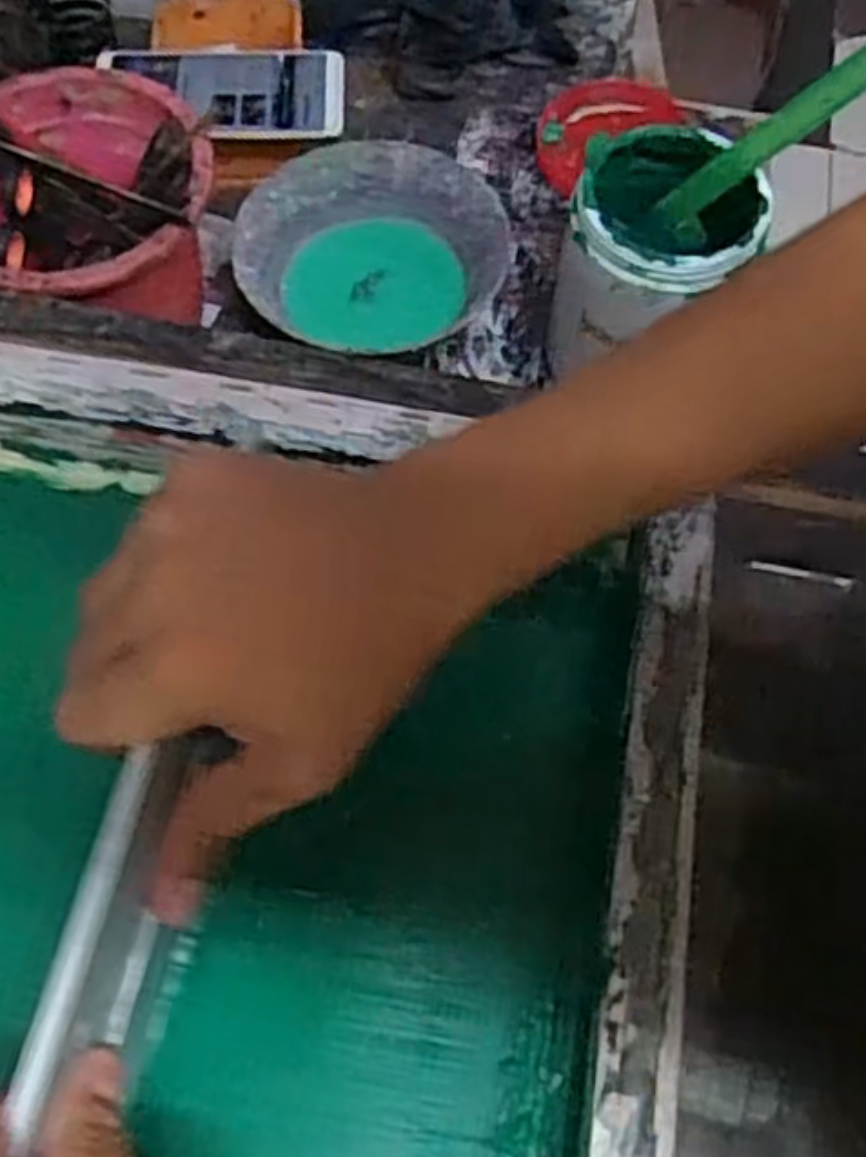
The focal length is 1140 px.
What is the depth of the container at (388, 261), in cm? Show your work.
Edge pixels: (230, 249), (513, 249)
Physical span ≈ 17.1 cm
Apparent span = 513 - 230 = 283 px
Distance = focal length * physical span / apparent span = 1140 * 17.1 / 283 = 68.9 cm
